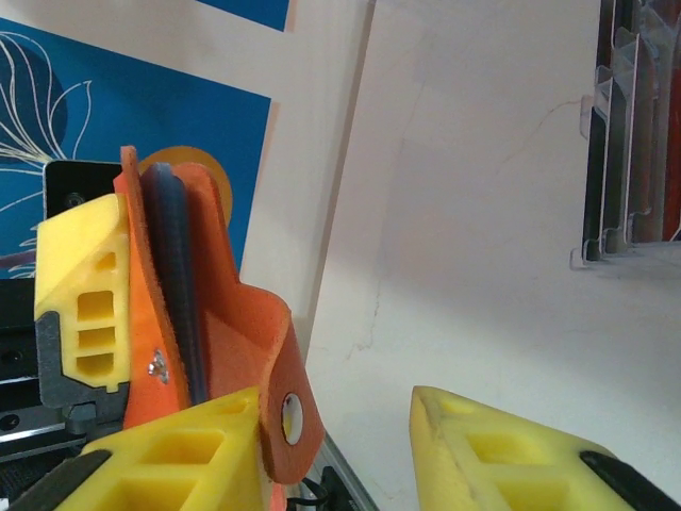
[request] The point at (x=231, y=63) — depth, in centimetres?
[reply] 65.2 cm
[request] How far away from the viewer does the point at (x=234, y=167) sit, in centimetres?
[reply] 67.4 cm
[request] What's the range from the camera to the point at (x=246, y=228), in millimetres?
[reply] 694 mm
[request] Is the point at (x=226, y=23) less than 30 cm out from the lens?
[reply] nope
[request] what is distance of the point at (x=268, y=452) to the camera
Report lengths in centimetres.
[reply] 8.0 cm
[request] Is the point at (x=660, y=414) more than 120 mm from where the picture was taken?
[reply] yep
